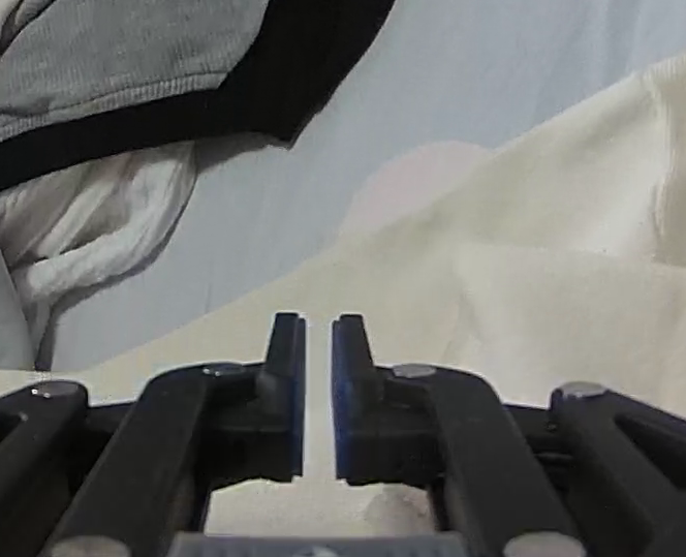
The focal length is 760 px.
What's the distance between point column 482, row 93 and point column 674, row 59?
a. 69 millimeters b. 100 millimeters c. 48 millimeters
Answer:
a.
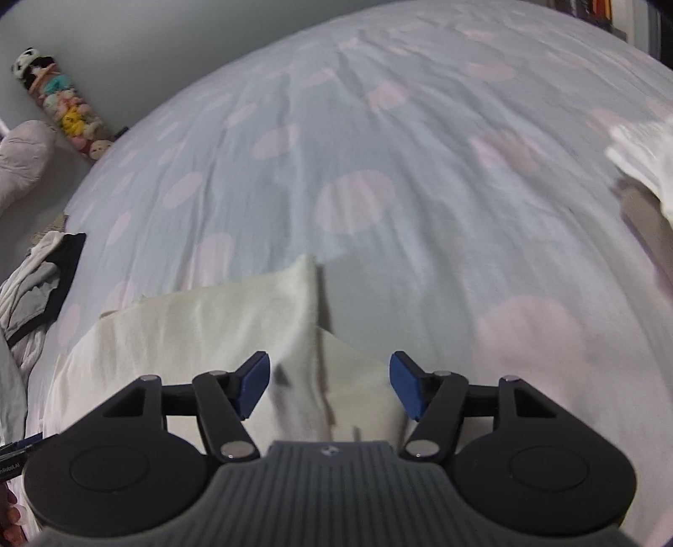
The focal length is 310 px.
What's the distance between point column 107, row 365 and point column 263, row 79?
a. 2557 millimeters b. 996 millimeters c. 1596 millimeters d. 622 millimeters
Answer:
d.
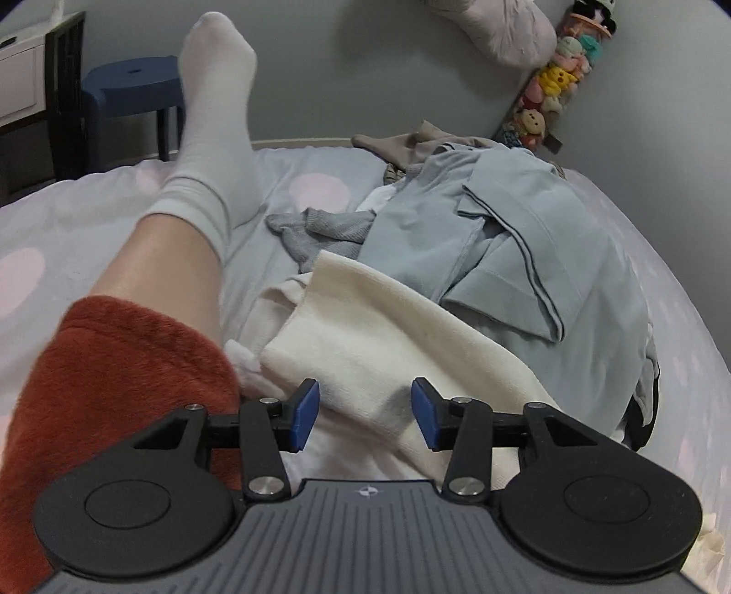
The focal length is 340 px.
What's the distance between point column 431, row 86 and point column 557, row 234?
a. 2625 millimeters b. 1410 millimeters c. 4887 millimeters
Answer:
b.
